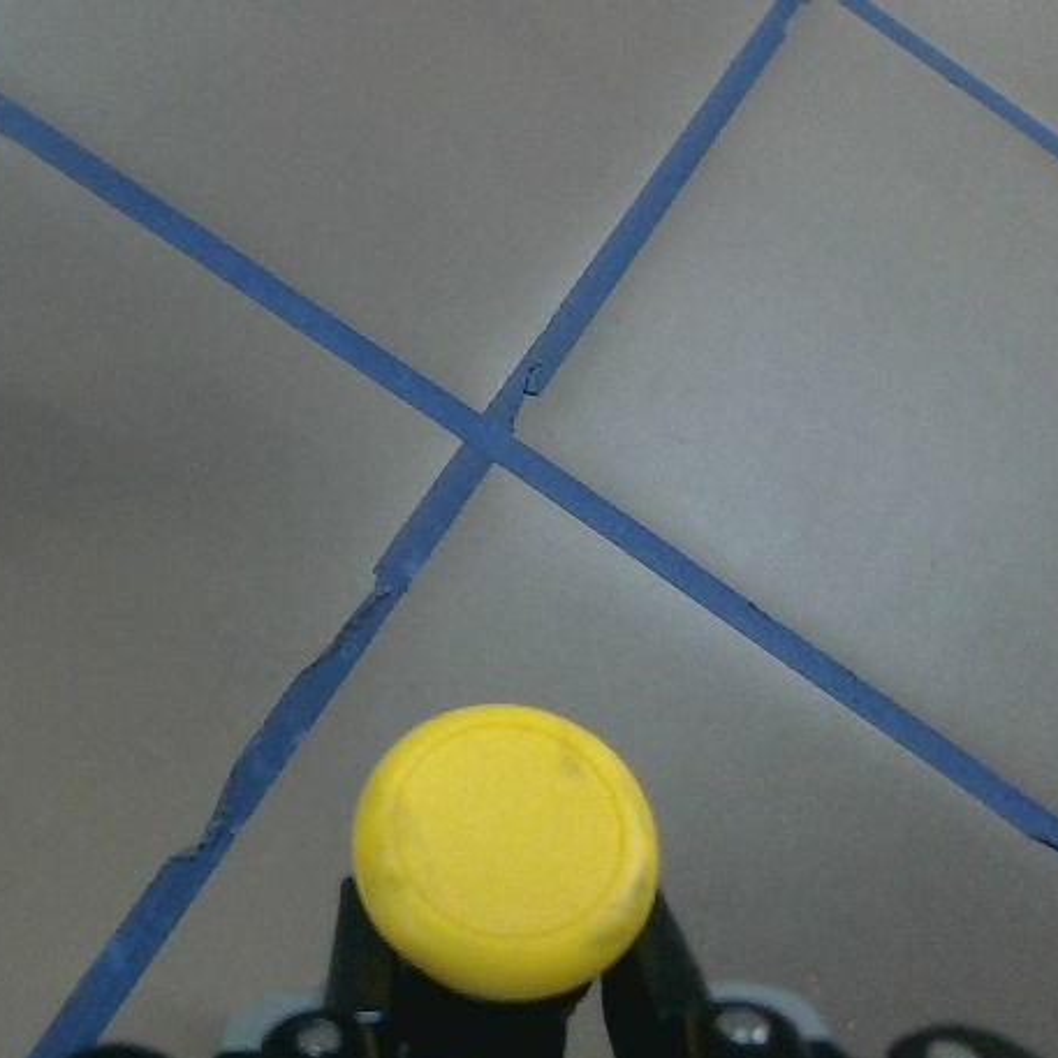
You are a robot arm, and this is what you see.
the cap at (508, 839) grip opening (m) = 0.039
